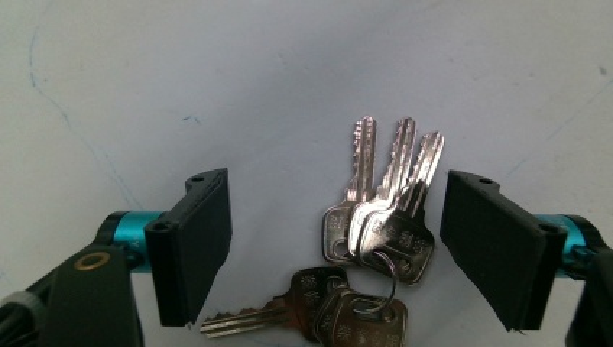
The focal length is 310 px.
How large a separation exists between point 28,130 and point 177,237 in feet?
0.367

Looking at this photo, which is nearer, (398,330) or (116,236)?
(116,236)

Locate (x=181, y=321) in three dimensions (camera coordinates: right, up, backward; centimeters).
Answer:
(-2.7, -3.2, -6.8)

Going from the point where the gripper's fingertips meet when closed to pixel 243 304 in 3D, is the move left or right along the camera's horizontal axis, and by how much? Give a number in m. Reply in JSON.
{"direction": "left", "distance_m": 0.032}

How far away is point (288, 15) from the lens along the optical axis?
0.124 meters

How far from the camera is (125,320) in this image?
0.047 metres

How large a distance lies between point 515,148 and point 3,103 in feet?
0.662

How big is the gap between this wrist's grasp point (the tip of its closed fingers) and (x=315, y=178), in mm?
8

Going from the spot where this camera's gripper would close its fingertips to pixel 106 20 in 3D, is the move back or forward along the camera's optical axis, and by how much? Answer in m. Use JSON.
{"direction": "forward", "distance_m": 0.018}

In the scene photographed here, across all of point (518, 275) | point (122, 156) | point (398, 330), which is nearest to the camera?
point (518, 275)

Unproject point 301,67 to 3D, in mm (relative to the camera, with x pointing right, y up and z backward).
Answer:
(-2, 41, -121)

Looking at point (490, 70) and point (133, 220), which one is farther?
point (490, 70)

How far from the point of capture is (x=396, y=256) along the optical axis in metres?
0.105

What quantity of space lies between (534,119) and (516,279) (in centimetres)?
7.1

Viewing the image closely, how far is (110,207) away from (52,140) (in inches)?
1.52

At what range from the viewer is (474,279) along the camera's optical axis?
0.079 m

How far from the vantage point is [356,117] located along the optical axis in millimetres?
116

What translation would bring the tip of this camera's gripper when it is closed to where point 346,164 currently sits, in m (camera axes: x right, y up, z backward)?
(0.005, 0.011, 0.000)

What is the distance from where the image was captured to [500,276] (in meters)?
0.070

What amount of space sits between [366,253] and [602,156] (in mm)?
87

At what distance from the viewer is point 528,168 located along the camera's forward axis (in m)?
0.108

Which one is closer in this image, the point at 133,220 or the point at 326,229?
the point at 133,220

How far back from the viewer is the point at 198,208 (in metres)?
0.075

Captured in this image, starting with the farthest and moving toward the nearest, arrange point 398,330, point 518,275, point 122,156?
point 122,156 > point 398,330 > point 518,275

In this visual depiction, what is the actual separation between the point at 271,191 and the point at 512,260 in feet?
0.248

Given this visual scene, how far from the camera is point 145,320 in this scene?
4.36 inches

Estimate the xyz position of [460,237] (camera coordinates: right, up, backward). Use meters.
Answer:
(0.042, -0.017, -0.085)
